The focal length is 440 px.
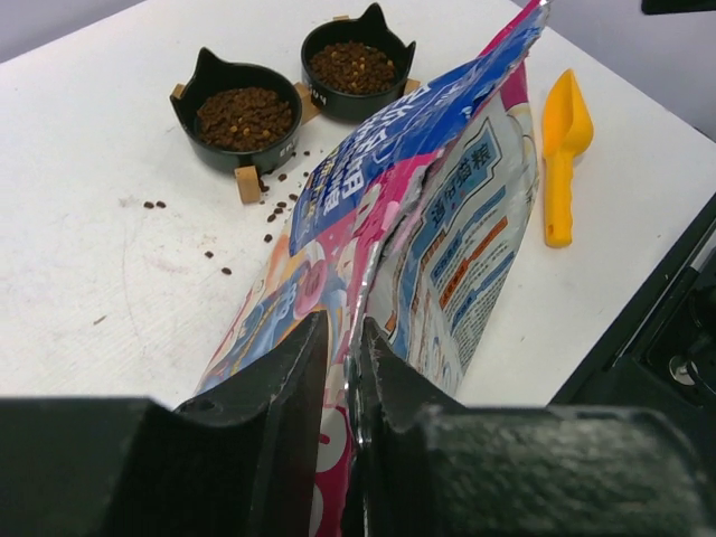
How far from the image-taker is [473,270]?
257 millimetres

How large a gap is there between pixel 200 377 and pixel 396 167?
0.306 m

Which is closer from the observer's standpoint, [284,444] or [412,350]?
[284,444]

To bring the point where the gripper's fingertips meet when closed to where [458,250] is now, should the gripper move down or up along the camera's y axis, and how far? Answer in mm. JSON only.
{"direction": "up", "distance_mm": 30}

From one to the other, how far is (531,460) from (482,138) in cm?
20.0

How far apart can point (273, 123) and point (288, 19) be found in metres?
0.226

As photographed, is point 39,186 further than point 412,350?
Yes

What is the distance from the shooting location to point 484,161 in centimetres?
21.7

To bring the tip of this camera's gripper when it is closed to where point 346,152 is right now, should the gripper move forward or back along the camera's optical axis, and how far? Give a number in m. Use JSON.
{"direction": "forward", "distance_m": 0.080}

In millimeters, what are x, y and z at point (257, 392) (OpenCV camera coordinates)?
(-18, 22, 82)

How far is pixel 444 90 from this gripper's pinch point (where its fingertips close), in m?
0.118

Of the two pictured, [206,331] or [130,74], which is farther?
[130,74]

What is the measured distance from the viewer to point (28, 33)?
52.1 cm

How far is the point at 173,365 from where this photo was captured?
0.397 meters

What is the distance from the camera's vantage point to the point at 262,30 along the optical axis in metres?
0.581

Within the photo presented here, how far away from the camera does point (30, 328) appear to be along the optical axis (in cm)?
39.8

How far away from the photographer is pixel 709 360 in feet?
1.442

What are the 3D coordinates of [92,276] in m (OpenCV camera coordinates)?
(-0.255, 0.003, 0.423)

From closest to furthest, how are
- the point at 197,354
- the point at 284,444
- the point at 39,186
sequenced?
the point at 284,444 → the point at 197,354 → the point at 39,186

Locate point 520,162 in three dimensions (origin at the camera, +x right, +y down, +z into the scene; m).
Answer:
(0.090, -0.060, 0.239)

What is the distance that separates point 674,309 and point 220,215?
0.494m

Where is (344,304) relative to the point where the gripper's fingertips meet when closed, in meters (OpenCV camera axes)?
(0.001, -0.007, -0.007)

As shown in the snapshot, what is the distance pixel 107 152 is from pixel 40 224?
0.103 m

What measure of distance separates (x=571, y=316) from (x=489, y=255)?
0.249 m

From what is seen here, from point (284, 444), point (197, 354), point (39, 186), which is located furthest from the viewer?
point (39, 186)

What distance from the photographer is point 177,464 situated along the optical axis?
0.129ft

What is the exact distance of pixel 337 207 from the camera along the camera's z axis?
7.87 inches
